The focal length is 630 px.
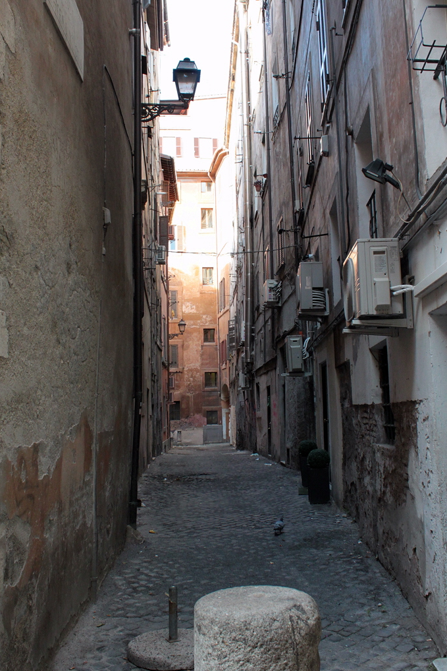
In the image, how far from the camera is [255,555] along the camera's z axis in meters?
6.54

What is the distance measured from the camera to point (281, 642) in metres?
2.82

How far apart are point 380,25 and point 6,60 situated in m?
3.68

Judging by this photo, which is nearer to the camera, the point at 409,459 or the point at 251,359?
the point at 409,459

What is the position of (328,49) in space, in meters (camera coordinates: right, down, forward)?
(1.46, -4.00, 8.70)

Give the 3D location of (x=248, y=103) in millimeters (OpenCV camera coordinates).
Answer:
(966, -8975, 24128)

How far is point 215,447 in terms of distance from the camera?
2887cm

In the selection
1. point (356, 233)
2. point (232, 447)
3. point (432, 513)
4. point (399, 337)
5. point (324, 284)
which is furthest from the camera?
point (232, 447)

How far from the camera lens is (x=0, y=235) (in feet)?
10.2

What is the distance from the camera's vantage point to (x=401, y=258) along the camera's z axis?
5.06 meters

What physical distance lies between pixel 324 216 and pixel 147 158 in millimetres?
7463

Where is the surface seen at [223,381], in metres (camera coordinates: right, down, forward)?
(0.00, 2.80, 38.39)

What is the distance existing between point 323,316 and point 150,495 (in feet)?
14.1

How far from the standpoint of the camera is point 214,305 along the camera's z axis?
40791 mm

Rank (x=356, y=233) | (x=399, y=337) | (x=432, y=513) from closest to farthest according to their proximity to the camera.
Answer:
(x=432, y=513) → (x=399, y=337) → (x=356, y=233)

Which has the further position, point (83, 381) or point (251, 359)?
point (251, 359)

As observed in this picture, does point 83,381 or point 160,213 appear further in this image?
point 160,213

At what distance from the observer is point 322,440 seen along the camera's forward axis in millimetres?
11258

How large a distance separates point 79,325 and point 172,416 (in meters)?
34.9

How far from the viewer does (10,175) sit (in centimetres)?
324

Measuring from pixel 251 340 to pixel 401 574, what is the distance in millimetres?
18616

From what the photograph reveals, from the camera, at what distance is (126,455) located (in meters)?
7.55

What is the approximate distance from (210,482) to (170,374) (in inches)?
1069
